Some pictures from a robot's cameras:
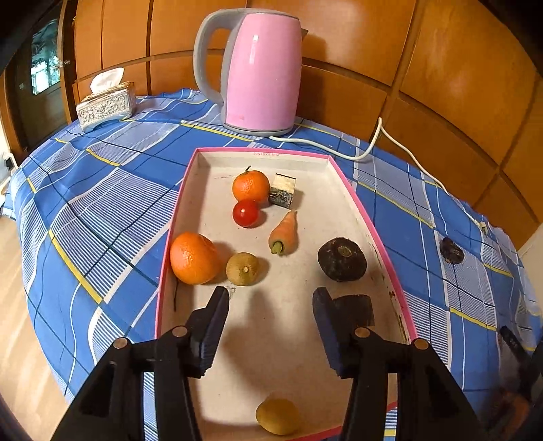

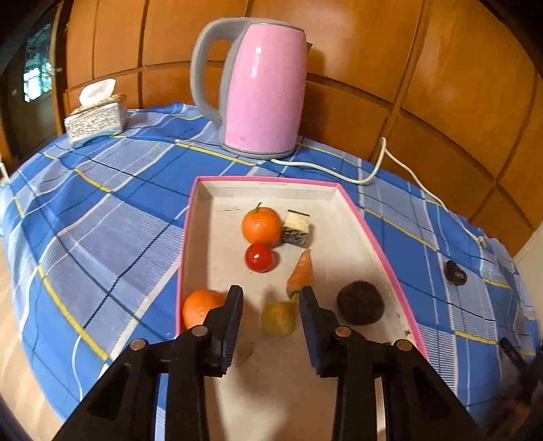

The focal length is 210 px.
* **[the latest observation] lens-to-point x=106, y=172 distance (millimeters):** 267
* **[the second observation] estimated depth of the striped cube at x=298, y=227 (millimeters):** 197
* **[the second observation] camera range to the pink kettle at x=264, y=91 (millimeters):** 250
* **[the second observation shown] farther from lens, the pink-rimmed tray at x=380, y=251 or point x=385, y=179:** point x=385, y=179
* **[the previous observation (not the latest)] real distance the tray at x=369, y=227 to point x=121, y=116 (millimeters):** 621
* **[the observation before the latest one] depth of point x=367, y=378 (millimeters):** 51
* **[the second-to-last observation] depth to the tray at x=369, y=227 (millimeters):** 194
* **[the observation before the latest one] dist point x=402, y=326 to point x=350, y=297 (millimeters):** 65
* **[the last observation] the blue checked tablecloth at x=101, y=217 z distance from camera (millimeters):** 202
